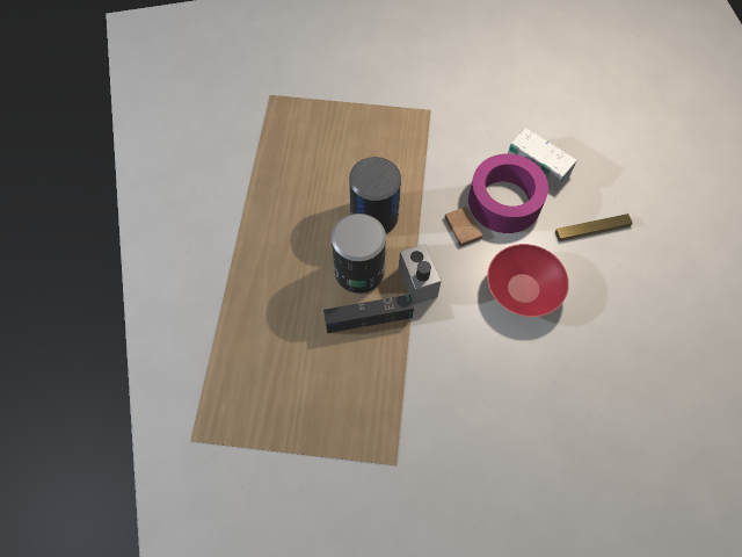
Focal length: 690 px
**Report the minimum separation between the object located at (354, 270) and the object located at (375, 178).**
approximately 2.4 centimetres

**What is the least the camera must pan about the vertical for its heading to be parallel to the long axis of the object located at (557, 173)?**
approximately 50°

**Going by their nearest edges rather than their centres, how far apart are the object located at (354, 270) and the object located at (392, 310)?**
approximately 2.8 centimetres

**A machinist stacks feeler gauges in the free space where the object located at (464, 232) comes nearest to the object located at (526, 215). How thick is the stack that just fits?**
approximately 0.7 centimetres

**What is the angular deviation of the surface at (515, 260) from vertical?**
approximately 51°

